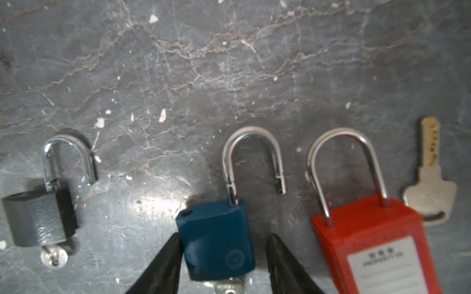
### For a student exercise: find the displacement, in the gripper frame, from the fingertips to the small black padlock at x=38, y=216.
10.5 centimetres to the left, 1.3 centimetres up and 0.6 centimetres forward in the gripper frame.

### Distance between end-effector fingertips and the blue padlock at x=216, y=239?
approx 1.2 centimetres

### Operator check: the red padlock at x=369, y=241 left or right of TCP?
Right for the red padlock at x=369, y=241.

